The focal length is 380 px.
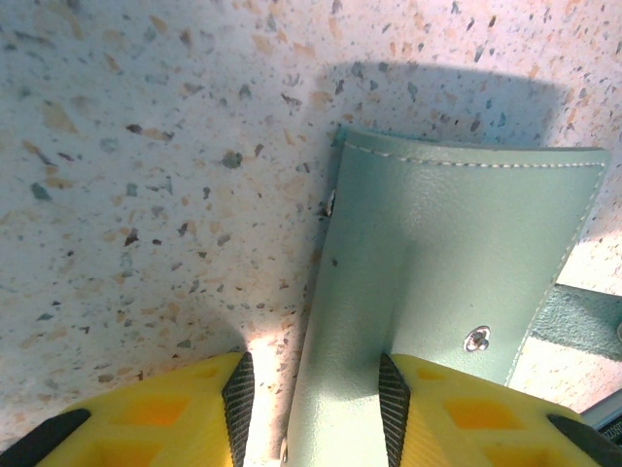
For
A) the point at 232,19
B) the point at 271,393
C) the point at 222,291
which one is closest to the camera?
the point at 232,19

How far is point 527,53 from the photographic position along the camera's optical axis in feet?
0.30

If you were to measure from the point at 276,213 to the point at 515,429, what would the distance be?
0.06 metres

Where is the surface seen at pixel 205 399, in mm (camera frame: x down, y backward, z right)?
(29, -66, -19)

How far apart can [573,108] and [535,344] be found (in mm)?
108

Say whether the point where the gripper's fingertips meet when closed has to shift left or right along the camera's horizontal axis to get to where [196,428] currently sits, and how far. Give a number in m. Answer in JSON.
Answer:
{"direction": "left", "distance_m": 0.019}

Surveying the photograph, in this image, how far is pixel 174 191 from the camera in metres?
0.07

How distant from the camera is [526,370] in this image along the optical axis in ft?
0.58

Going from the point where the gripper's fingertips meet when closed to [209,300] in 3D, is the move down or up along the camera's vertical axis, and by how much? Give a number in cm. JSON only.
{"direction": "up", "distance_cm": 2.0}

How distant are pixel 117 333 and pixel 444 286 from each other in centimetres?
7.2

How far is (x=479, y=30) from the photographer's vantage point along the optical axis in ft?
0.27

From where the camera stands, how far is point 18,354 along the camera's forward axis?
0.07 metres

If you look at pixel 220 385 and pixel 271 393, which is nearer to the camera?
pixel 220 385

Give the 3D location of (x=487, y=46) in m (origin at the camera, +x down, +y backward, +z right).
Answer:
(-0.043, -0.086, 0.041)

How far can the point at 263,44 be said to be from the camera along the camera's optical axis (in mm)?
64

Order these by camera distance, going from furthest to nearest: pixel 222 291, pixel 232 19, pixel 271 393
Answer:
pixel 271 393 → pixel 222 291 → pixel 232 19

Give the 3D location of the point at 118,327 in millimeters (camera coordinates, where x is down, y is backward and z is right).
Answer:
(18, -74, -38)

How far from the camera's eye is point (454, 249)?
85 millimetres

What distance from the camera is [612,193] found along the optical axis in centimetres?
14.4

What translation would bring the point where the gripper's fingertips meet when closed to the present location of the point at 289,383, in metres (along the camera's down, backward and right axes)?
(0.007, -0.011, -0.007)

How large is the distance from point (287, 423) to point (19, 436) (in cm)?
6.5

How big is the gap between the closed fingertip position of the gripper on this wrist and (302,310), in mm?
15

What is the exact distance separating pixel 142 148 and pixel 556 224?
0.321 feet

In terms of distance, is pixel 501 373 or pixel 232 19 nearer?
pixel 232 19

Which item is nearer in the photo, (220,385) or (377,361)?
(220,385)

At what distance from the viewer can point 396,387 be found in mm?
77

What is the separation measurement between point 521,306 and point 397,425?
0.06 metres
